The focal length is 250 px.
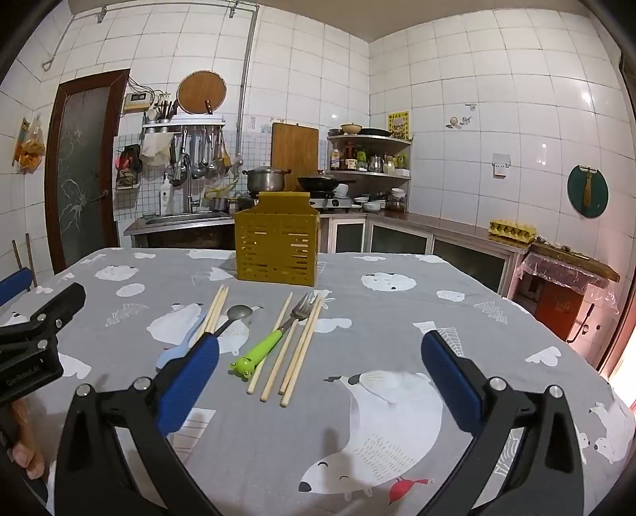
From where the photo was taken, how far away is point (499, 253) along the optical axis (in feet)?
3.18

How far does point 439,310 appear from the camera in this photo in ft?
1.19

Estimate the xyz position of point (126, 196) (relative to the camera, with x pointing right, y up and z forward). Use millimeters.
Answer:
(-1321, 439, 1253)

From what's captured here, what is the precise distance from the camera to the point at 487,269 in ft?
3.52

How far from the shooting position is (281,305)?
37.1 cm

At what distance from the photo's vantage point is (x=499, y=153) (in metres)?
1.28

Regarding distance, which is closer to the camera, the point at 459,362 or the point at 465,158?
the point at 459,362

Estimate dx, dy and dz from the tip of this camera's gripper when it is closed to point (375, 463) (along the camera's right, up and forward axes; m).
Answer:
(0.040, -0.112, 0.001)

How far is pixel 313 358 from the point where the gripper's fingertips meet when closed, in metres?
0.14

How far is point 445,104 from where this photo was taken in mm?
1525

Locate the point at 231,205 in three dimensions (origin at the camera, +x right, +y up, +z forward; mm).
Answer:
(-604, 385, 1593)

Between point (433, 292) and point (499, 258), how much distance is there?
2.942 feet

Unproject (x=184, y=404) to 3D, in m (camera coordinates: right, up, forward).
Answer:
(-0.047, -0.051, 0.066)

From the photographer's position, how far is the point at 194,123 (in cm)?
131.2

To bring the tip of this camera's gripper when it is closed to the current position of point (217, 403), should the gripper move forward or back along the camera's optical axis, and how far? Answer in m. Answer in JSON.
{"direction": "forward", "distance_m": 0.049}

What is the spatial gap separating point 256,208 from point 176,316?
0.909 ft

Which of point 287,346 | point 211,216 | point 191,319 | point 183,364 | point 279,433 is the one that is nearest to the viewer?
point 183,364

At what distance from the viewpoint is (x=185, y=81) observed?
1.20 m

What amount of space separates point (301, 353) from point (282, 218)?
9.68 inches

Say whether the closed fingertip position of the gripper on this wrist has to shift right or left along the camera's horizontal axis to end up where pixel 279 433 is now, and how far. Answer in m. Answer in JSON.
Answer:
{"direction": "left", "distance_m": 0.032}

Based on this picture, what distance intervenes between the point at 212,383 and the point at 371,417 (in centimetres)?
15.2

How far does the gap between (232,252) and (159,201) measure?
123.4 centimetres

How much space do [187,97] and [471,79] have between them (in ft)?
7.09

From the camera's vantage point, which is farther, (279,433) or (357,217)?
(357,217)

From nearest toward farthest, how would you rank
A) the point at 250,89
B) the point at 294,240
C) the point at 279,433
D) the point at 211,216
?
the point at 279,433 < the point at 294,240 < the point at 211,216 < the point at 250,89

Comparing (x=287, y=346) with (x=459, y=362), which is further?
(x=287, y=346)

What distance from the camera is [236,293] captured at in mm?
397
